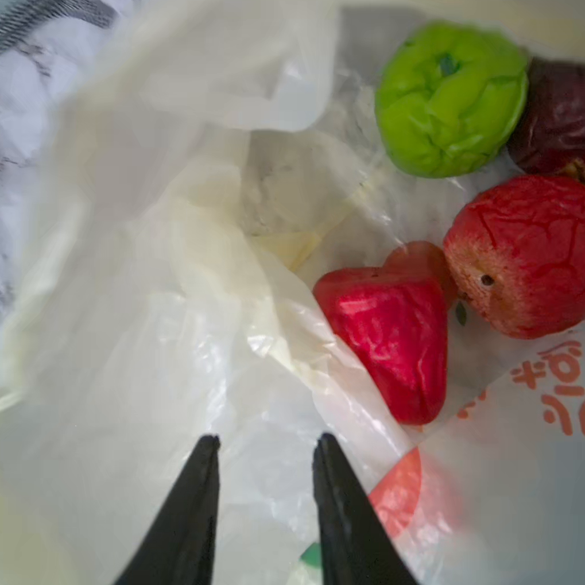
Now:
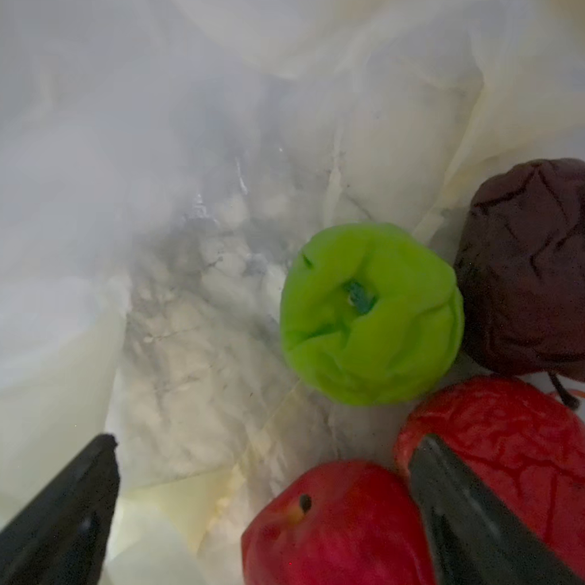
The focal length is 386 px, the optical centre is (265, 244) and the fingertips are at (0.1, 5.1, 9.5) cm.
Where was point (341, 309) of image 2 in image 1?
[430, 77]
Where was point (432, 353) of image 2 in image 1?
[493, 118]
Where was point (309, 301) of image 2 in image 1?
[408, 66]
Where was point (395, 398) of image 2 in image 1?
[454, 163]
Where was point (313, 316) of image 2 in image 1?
[409, 78]
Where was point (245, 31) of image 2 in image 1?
out of view
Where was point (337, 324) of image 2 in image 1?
[426, 87]
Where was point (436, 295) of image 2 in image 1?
[508, 70]
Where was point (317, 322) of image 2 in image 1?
[412, 84]
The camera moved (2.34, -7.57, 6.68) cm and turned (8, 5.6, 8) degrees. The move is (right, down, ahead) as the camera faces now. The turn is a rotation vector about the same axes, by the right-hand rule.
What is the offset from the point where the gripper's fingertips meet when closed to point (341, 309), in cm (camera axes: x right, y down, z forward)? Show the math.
Same point in image 1: (430, 77)
Lens distortion: small, but non-square pixels can throw off triangulation
Depth ≈ 13.2 cm
Right of the camera = (x − centre x) × depth ÷ focal length = (341 − 265) × 13.2 ÷ 386 = 2.6 cm
Down from the camera = (y − centre y) × depth ÷ focal length = (309 − 244) × 13.2 ÷ 386 = 2.2 cm
From the fingertips = (right, down, depth) − fingertips = (2.6, 2.2, 13.2) − (0.1, 5.1, 9.5) = (2.5, -2.9, 3.7) cm
Would the fingertips close on that exact spot? no
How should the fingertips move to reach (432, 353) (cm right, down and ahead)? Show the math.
Same point in image 1: (493, 118)
Lens distortion: small, but non-square pixels can throw off triangulation
Depth ≈ 12.7 cm
Right of the camera ≈ 5.5 cm
Down from the camera ≈ 3.3 cm
From the fingertips = (right, down, depth) − fingertips = (5.5, 3.3, 12.7) − (0.1, 5.1, 9.5) = (5.4, -1.8, 3.2) cm
Would the fingertips close on that exact spot? no
